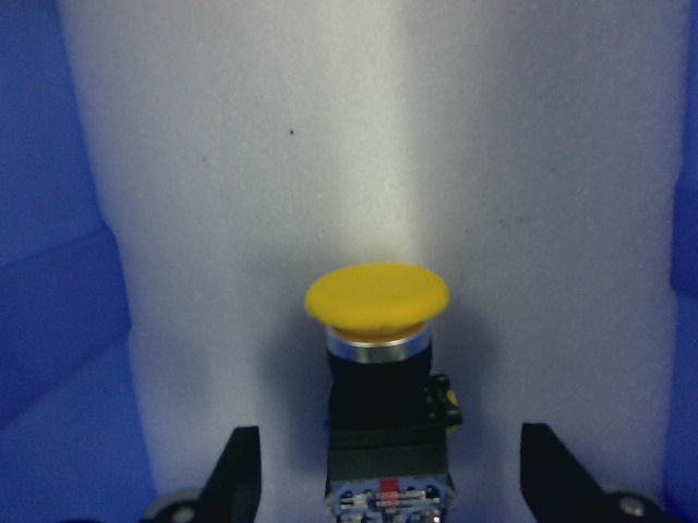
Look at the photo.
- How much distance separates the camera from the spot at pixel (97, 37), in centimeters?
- roughly 15 cm
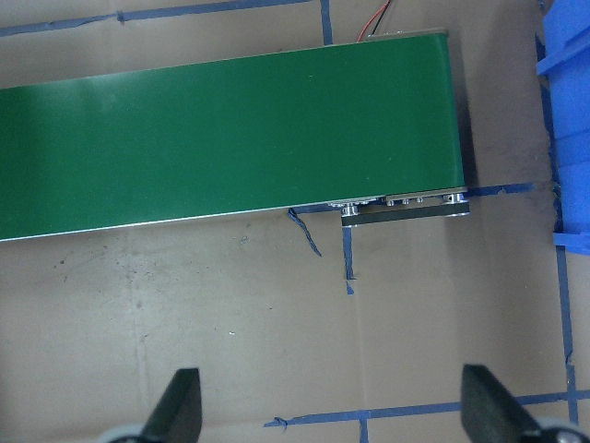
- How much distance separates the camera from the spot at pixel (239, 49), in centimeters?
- roughly 49 cm
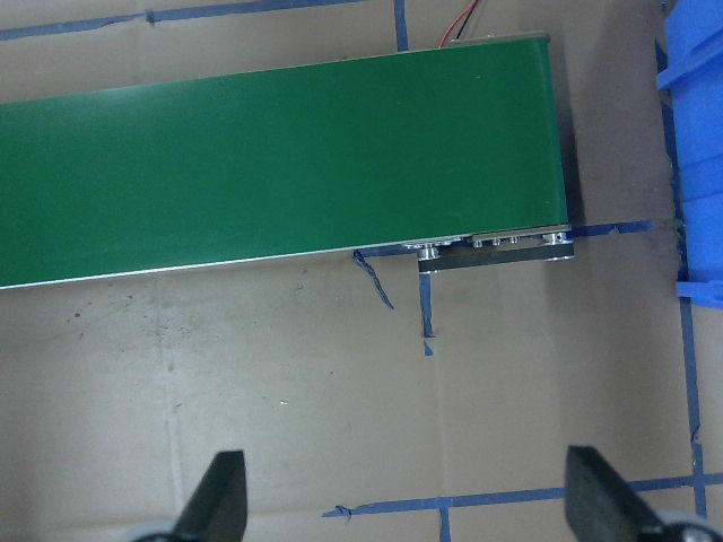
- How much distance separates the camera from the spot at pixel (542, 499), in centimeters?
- roughly 49 cm
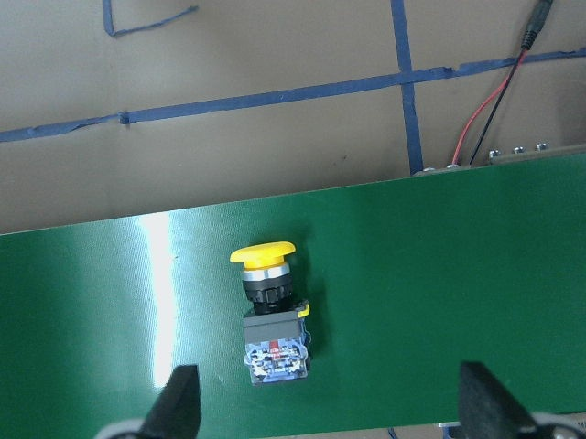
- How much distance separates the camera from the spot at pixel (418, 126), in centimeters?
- roughly 34 cm
